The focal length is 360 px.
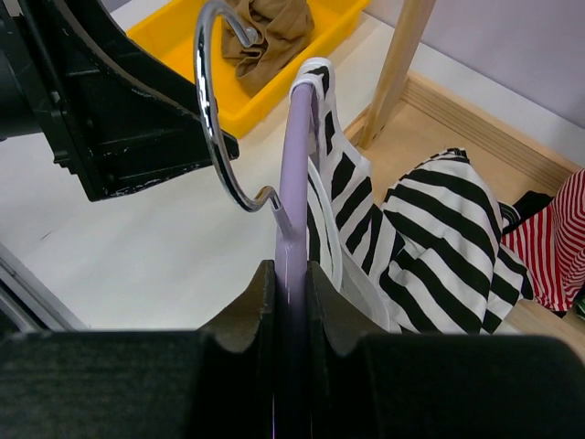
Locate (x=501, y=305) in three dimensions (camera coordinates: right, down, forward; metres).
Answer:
(0.213, 0.085, 0.368)

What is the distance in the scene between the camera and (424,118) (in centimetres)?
56.8

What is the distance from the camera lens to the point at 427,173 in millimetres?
448

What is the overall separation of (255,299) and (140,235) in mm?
413

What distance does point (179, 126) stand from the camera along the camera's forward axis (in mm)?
195

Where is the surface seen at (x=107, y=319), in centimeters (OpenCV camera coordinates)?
(-22.3, 11.3, 41.9)

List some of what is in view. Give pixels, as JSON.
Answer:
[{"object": "hanger", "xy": [294, 174]}]

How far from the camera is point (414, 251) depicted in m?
0.410

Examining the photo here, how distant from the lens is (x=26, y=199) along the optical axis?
478mm

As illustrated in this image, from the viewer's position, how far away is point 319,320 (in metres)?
0.085

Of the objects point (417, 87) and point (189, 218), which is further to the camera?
point (417, 87)

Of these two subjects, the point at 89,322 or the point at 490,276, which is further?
the point at 89,322

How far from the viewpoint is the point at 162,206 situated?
48.5 centimetres

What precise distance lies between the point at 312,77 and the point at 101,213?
38.8cm

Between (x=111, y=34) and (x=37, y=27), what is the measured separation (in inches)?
4.30

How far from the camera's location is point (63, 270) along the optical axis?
441mm

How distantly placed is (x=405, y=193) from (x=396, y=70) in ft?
0.461

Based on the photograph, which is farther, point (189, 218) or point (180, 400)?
point (189, 218)
